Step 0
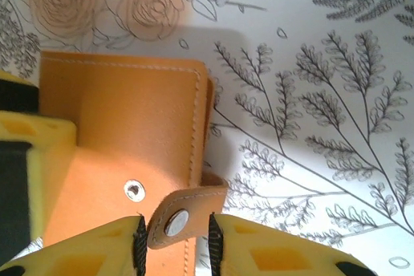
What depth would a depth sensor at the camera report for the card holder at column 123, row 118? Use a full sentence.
The z-distance from the camera to the card holder at column 123, row 118 is 0.119 metres.
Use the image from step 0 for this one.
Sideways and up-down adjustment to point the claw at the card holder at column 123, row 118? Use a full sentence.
To aim the arm at the card holder at column 123, row 118, jog it 0.020 metres to the left and 0.019 metres up.
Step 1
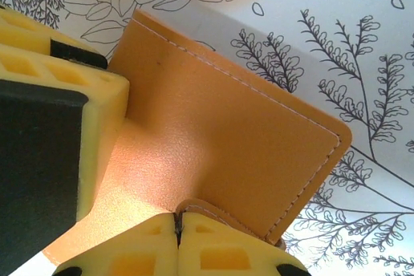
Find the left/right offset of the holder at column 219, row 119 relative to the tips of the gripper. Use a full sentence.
Taken left-right from the claw, the holder at column 219, row 119 is located 0.012 metres to the right.
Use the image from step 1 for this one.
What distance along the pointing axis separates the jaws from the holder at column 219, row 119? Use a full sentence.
Moving straight along its axis, the tool tip reaches the level of the holder at column 219, row 119 after 0.013 metres.
